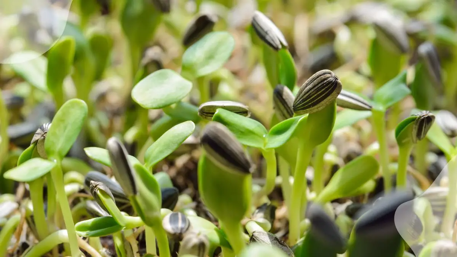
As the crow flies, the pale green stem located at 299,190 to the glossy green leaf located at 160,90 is 4 centimeters.
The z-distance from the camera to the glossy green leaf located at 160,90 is 15 centimeters.
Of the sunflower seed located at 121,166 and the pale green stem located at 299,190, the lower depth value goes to the sunflower seed.
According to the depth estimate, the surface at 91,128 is 19 centimeters from the camera.
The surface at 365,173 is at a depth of 15 centimeters.
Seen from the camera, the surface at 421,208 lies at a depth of 15 centimeters.
